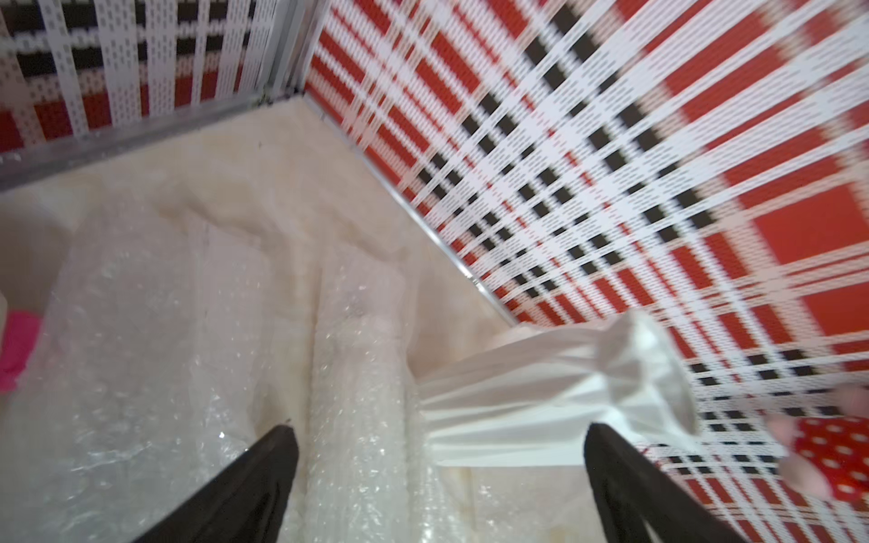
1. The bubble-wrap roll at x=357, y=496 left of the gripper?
Yep.
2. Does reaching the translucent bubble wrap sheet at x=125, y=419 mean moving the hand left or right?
Left.
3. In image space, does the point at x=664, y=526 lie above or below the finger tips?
Below.
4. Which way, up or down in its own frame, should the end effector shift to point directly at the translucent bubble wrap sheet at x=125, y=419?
Down.
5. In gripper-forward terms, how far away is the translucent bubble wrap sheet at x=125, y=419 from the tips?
Approx. 3.5 cm.
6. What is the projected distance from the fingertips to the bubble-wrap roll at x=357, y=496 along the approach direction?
Approx. 5.9 cm.
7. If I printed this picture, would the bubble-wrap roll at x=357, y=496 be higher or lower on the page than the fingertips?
Lower.
